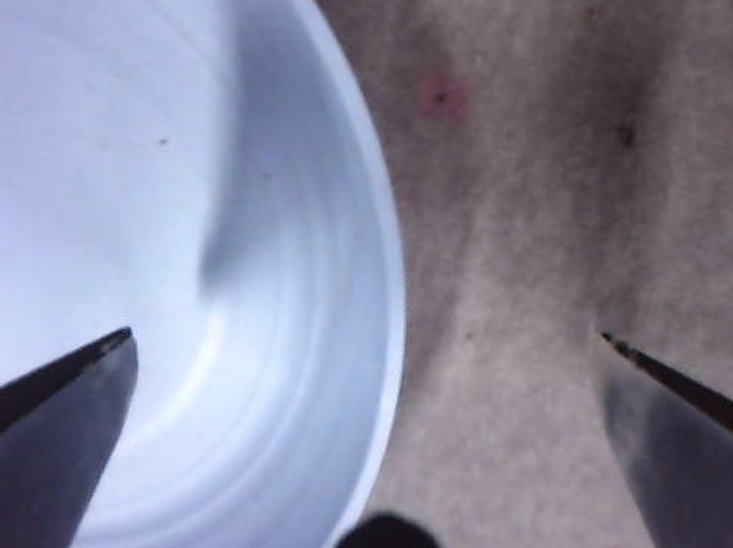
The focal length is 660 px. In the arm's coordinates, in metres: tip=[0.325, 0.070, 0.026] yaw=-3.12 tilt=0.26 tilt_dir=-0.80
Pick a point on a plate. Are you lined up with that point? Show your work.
Plate: at (139, 145)
Going straight down, the gripper lands at: (376, 347)
Offset right in the image ≈ -0.056 m
Offset up in the image ≈ 0.039 m
Image right, in the arm's axes = (cos(yaw), sin(yaw)) = (cos(-3.12), sin(-3.12)) = (-1.000, -0.022)
Image up, in the arm's axes = (-sin(yaw), cos(yaw)) = (0.022, -1.000)
Move = offset right * image right + offset up * image up = -0.056 * (-1.000, -0.022) + 0.039 * (0.022, -1.000) = (0.057, -0.038) m
Target = tip + move = (0.325, 0.070) + (0.057, -0.038) = (0.382, 0.032) m
Length of the move = sqrt(0.057^2 + (-0.038)^2) = 0.069 m
Lined up (within 0.02 m)? 0.069 >= 0.02, so no
